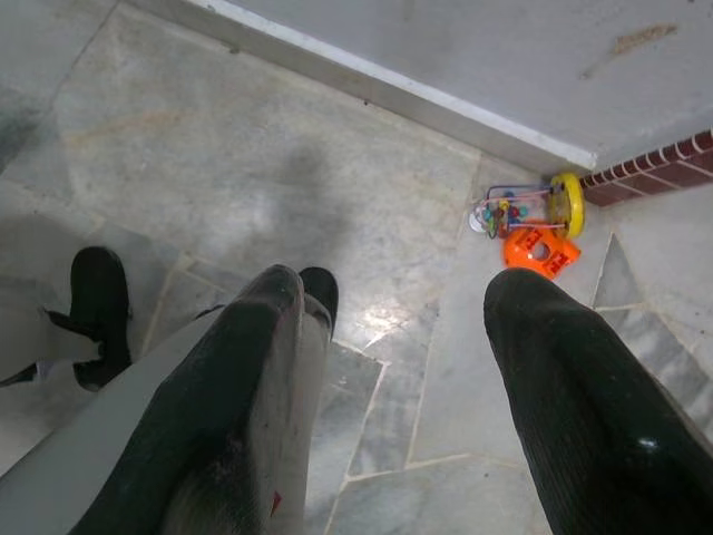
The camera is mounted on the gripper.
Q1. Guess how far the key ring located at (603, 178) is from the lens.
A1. Not in this picture.

Q2. At which pixel can you see a colourful plastic toy, and how far away, in centimeters?
A2. (530, 222), 61.0 cm

Q3. Tell me if the marble-tile floor located at (222, 144) is beyond 200 cm from the camera. Reply YES or NO.
A3. NO.

